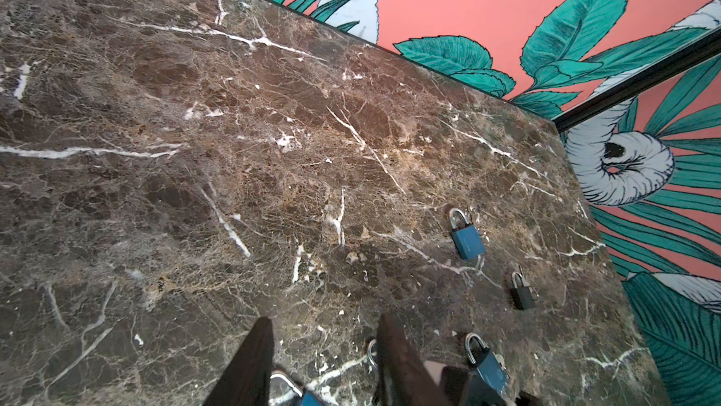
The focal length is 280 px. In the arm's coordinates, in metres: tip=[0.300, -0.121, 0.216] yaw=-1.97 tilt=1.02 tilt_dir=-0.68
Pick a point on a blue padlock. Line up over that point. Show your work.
Blue padlock: at (487, 366)
Where the gripper would land: (226, 333)
Error right in the image ≈ 0.310 m
Error up in the image ≈ -0.035 m
Image right, in the arm's axes = (cos(yaw), sin(yaw)) = (cos(-1.97), sin(-1.97)) = (-0.389, -0.921)
Image up, in the arm's axes = (-sin(yaw), cos(yaw)) = (0.921, -0.389)
Move = error right × image right + error up × image up = 0.310 × (-0.389, -0.921) + (-0.035) × (0.921, -0.389) = (-0.153, -0.272) m
Goal = tip + move = (0.300, -0.121) + (-0.153, -0.272) = (0.147, -0.393) m
Distance to move = √((-0.153)² + (-0.272)²) = 0.312 m
Lined up to begin with (within 0.02 m)? 0.312 ≥ 0.02, so no
